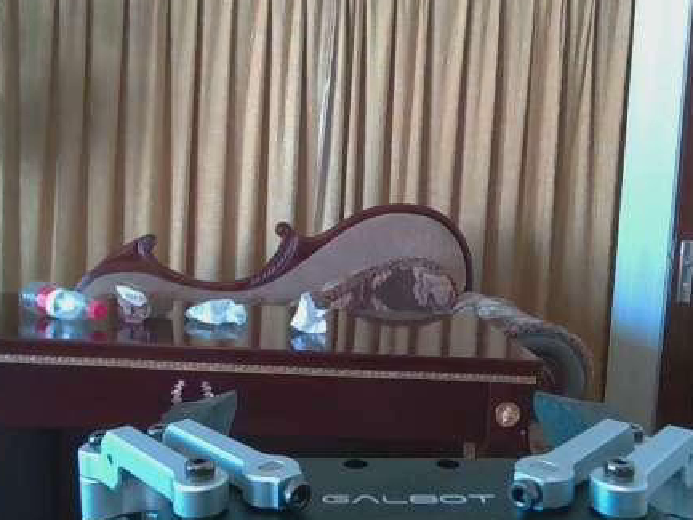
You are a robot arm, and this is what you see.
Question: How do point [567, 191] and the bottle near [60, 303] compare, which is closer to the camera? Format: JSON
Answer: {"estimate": "bottle near [60, 303]"}

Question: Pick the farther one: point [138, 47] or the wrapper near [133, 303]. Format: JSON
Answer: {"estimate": "point [138, 47]"}

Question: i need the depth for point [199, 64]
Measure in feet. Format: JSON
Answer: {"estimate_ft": 10.2}

